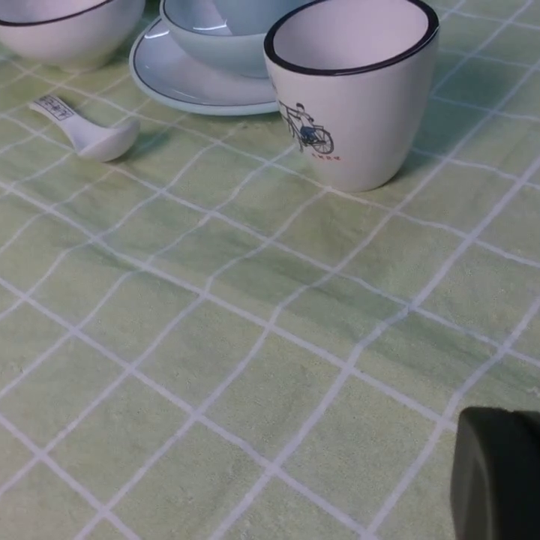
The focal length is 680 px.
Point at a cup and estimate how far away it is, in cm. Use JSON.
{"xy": [349, 47], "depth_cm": 33.8}
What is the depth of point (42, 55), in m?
0.453
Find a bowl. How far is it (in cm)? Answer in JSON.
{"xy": [66, 34], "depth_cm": 43.6}
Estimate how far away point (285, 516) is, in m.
0.230
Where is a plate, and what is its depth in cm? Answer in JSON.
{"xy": [186, 85], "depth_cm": 43.3}
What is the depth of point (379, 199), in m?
0.337
